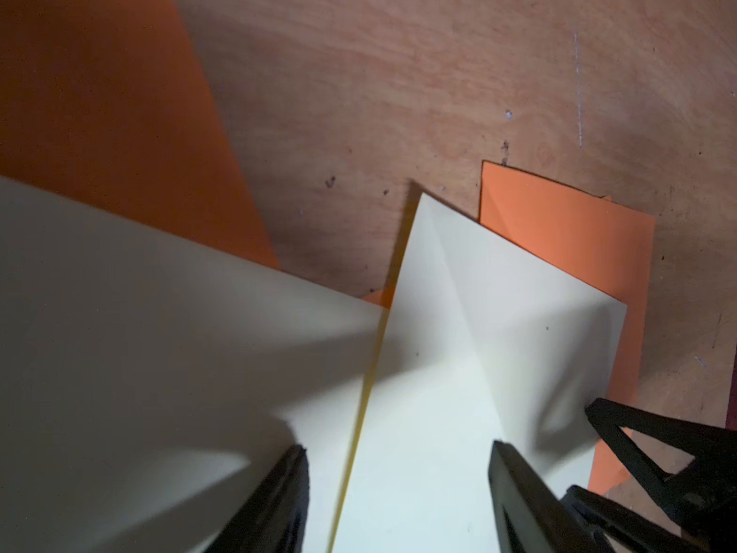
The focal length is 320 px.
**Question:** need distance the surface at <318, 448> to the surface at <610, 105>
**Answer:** My estimate is 8.7 inches.

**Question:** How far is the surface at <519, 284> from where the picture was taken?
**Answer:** Estimated at 5.6 inches.

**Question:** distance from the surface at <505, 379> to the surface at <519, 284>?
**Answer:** Approximately 1.7 inches.

